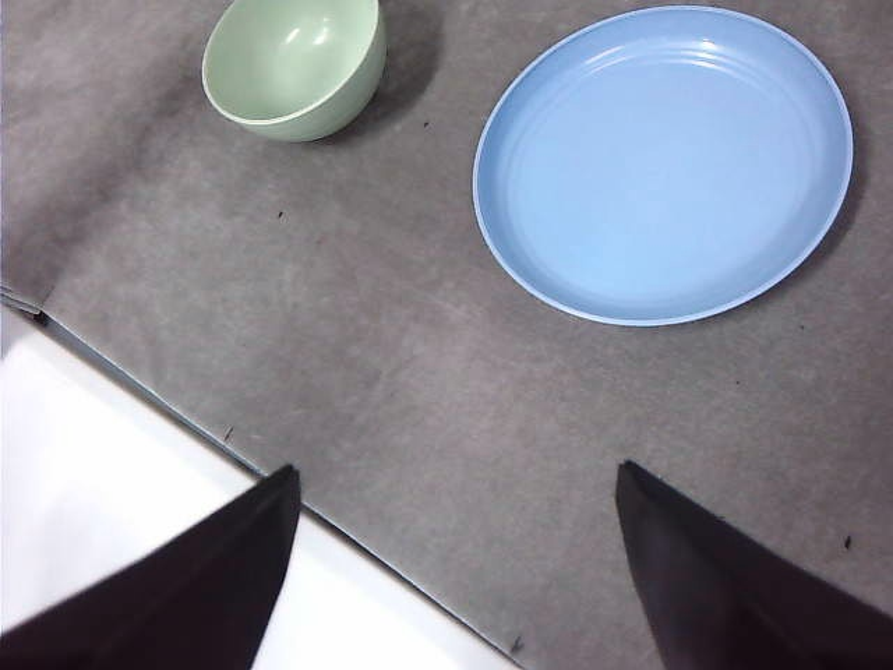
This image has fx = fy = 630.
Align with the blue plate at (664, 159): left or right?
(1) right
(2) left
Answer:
(1) right
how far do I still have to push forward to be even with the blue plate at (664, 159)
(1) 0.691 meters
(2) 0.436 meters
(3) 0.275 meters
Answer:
(3) 0.275 meters
